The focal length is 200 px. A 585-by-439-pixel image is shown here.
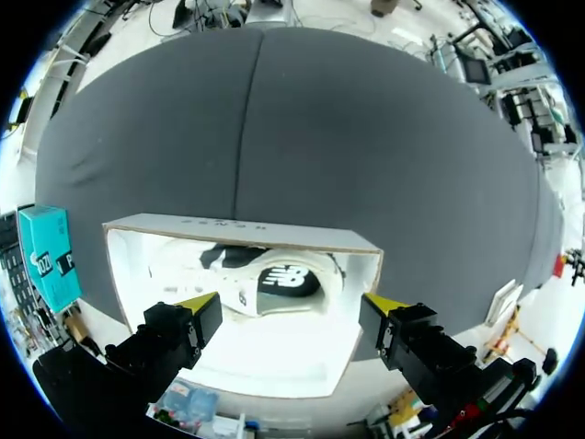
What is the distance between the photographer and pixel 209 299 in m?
0.092

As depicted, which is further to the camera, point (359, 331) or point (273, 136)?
point (273, 136)

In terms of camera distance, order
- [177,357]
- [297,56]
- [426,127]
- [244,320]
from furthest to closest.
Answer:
[426,127], [297,56], [244,320], [177,357]

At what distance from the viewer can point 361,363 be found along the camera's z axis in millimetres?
338

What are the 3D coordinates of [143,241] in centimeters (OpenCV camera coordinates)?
(-27.1, 3.9, 27.8)

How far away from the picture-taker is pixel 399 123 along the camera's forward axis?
0.880 feet

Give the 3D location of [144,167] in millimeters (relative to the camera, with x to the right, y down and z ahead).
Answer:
(-264, -94, 266)

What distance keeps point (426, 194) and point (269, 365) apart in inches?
17.65

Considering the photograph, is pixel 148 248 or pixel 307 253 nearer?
pixel 307 253

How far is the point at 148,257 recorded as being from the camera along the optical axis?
0.936 feet

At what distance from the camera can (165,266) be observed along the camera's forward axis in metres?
0.225

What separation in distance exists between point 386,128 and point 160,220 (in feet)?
1.252

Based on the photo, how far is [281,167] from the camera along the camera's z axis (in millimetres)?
276

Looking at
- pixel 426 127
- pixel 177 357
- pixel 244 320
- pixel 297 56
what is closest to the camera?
pixel 177 357

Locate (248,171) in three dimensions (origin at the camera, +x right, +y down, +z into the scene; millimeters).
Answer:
(-64, -70, 275)

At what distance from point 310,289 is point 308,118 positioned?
249 millimetres

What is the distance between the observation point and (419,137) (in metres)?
0.272

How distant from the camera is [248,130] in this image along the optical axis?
0.265 meters

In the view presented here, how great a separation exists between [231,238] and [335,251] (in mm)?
106

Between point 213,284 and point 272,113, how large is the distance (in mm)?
249

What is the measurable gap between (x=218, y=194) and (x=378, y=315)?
265mm

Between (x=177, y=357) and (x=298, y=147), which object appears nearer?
(x=177, y=357)

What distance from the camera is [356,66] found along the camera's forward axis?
250 millimetres
